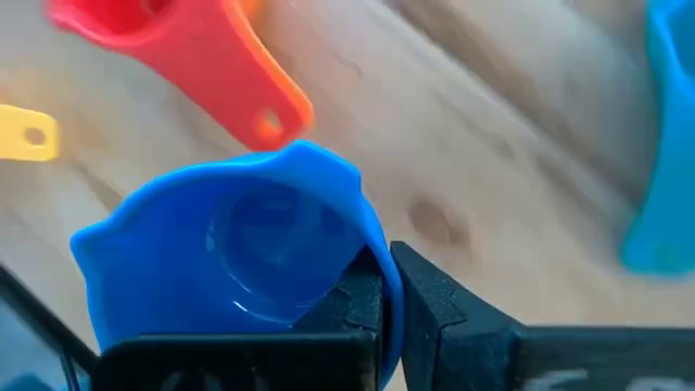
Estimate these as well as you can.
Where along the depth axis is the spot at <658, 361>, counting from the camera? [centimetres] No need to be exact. 3cm
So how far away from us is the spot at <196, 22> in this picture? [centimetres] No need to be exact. 13cm
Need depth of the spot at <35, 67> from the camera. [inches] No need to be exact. 9in
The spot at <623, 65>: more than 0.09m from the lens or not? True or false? True
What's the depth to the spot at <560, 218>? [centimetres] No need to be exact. 16cm
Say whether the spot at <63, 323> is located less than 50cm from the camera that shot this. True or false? True
